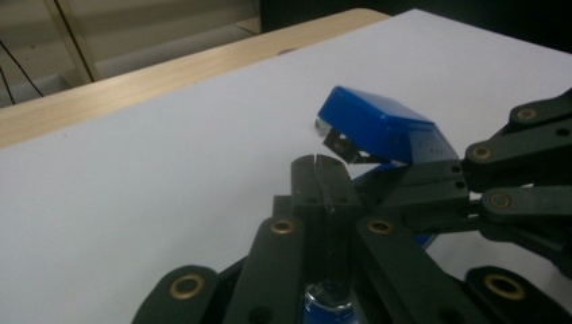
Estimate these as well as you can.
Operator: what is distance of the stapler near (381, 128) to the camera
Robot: Approx. 8.7 cm.
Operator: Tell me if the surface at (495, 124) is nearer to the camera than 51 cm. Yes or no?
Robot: Yes.
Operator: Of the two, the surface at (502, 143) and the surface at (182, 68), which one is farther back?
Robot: The surface at (182, 68).
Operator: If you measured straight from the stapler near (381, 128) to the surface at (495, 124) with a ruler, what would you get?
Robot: Approx. 22.3 cm.
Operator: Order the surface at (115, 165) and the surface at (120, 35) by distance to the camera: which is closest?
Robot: The surface at (115, 165).
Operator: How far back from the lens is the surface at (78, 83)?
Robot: Approx. 116.5 cm.
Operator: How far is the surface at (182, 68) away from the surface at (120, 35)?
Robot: Approx. 110.3 cm.
